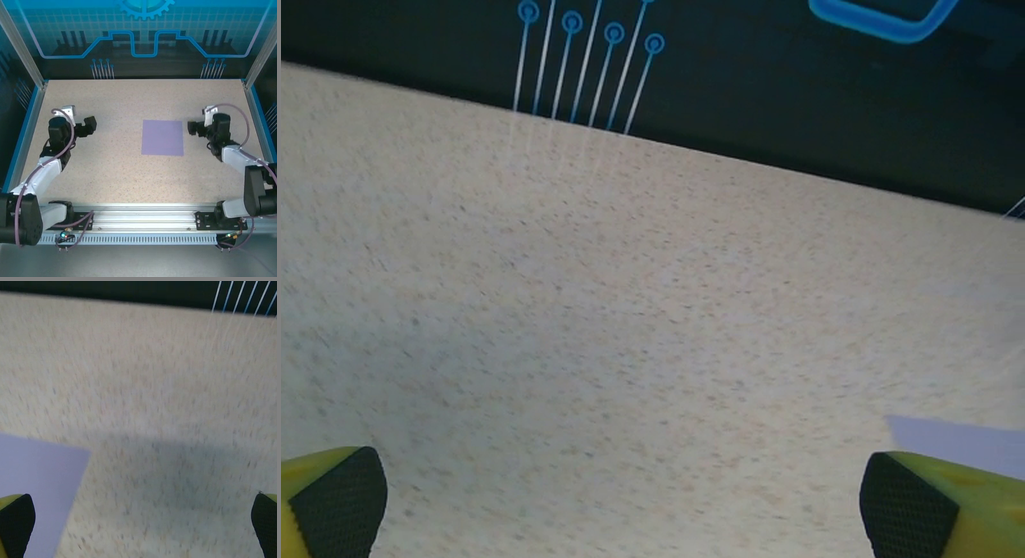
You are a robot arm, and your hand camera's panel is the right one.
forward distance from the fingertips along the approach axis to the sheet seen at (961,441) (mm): 205
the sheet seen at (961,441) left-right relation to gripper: right
